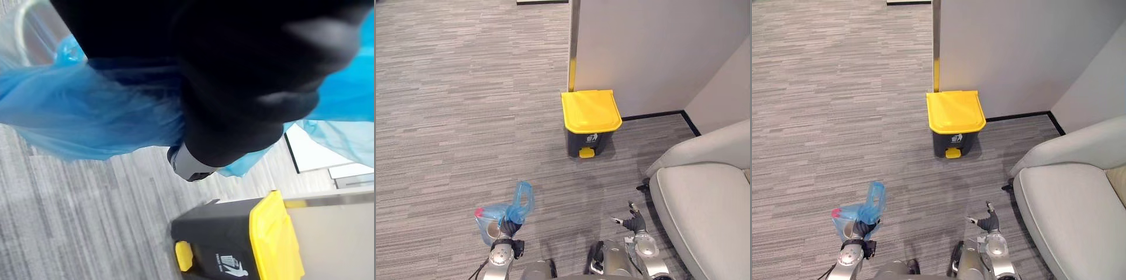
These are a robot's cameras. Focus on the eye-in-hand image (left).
> Given the trash can at (234, 244) and the blue bag at (87, 110), return the one closer to the camera.
The blue bag is in front.
> Guess how far the spot at pixel (36, 89) is from the lens.
About 9.9 cm.
> Estimate the extra distance from the camera to the spot at pixel (177, 254) compared with the spot at pixel (166, 96).
73.3 cm farther.
> Tell me the distance between the camera and the spot at pixel (186, 255).
It's about 85.5 cm away.
